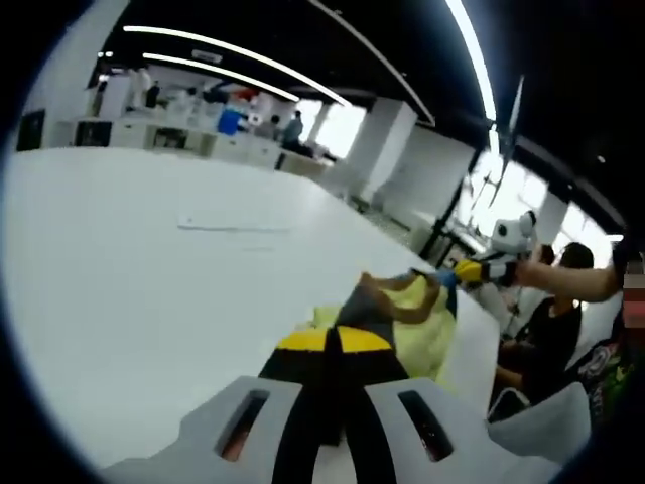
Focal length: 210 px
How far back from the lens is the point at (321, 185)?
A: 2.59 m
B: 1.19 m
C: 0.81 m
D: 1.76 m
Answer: A
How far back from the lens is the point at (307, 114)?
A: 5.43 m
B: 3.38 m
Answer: A
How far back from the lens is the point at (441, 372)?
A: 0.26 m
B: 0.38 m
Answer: A
